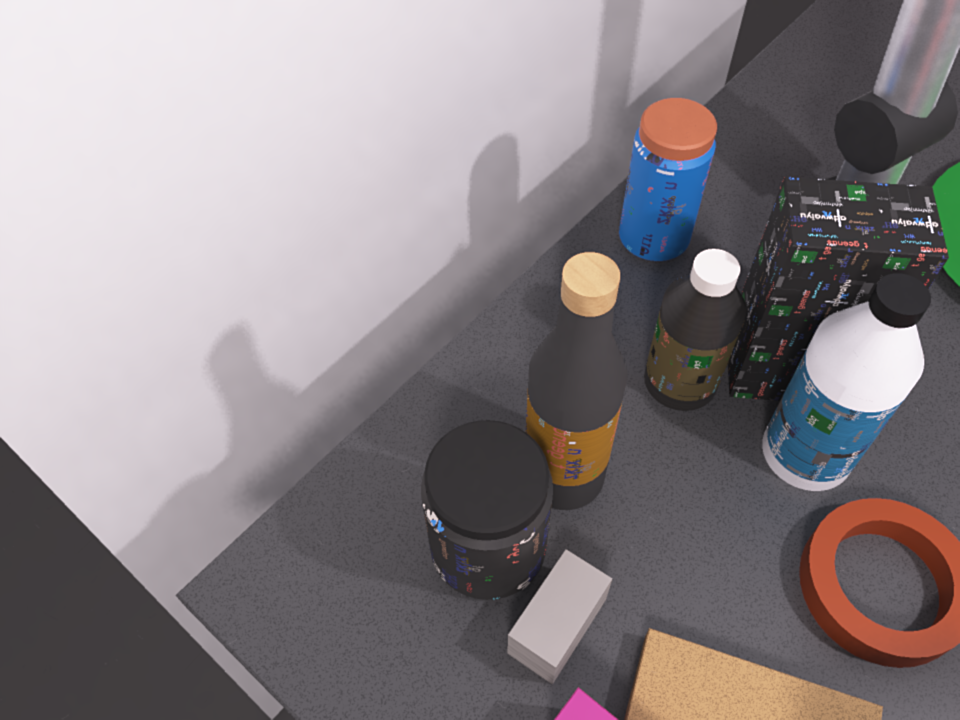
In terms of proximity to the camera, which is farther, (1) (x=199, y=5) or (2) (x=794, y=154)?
(2) (x=794, y=154)

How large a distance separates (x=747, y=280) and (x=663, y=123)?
134 millimetres

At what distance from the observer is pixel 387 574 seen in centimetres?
61.9

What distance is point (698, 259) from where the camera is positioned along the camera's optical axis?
0.591m

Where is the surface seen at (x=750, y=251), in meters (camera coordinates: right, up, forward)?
(0.234, 0.094, 0.774)

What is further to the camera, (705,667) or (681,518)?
(681,518)

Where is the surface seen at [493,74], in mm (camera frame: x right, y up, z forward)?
(12, 264, 826)

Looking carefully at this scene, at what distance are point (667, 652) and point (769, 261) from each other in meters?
0.264

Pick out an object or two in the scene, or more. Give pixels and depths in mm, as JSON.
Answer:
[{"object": "bottle", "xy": [696, 333], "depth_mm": 607}]

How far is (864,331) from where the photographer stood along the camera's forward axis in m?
0.527

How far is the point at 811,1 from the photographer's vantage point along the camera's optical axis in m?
2.276

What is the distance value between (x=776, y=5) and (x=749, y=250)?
1775 millimetres

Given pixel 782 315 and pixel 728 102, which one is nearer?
pixel 782 315

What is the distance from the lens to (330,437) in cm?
97.6

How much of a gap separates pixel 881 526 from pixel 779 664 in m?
0.123

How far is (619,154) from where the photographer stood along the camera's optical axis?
1160 millimetres

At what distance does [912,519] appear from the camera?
0.609m

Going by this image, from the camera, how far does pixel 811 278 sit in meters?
0.568
